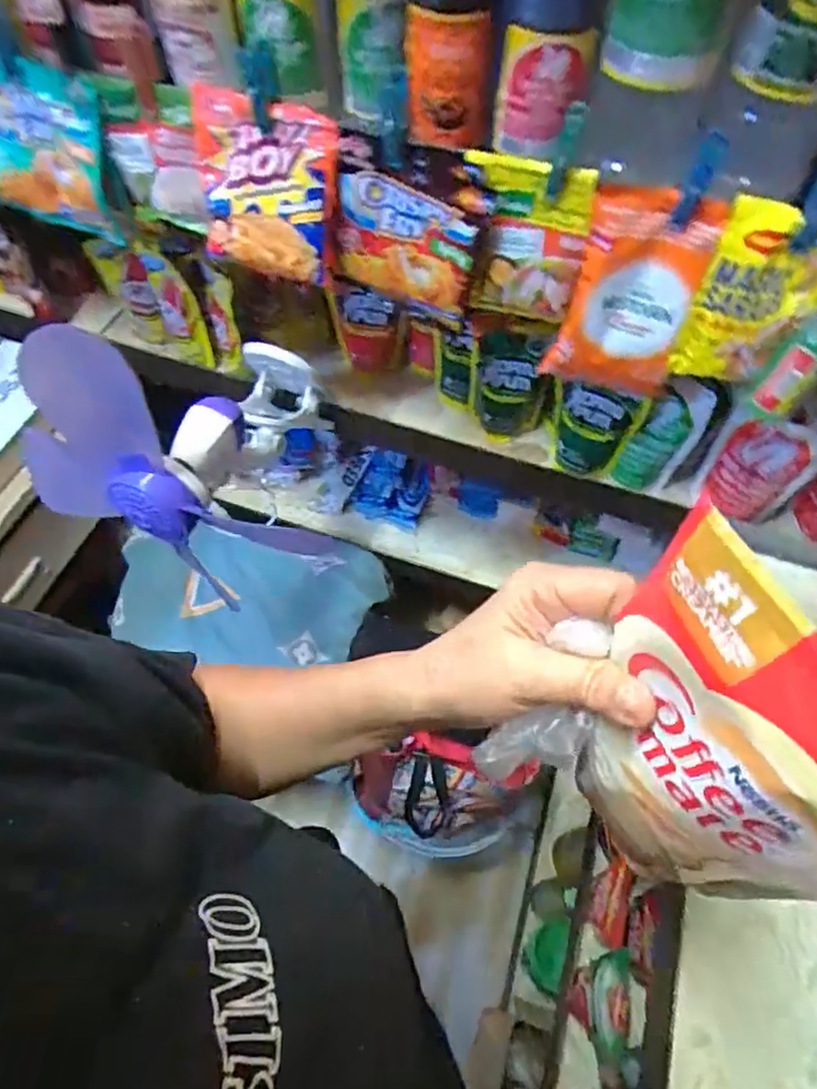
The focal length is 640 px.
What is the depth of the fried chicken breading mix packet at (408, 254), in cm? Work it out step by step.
Edge pixels: (338, 212), (472, 275)
Real size ≈ 12.0 cm
Size in pixels = √((472 - 338)² + (275 - 212)²) = 148 px
Distance from the camera = focal length · real size / size in pixels = 640 · 12.0 / 148 = 51.9 cm
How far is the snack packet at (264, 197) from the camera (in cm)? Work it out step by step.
Edge pixels: (276, 102), (276, 278)
Real size ≈ 14.3 cm
Size in pixels = 278 - 102 = 176 px
Distance from the camera = focal length · real size / size in pixels = 640 · 14.3 / 176 = 52.0 cm
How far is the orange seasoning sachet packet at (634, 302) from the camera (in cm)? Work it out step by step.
Edge pixels: (667, 186), (602, 387)
Real size ≈ 16.1 cm
Size in pixels = √((667 - 602)² + (387 - 186)²) = 211 px
Distance from the camera = focal length · real size / size in pixels = 640 · 16.1 / 211 = 48.8 cm
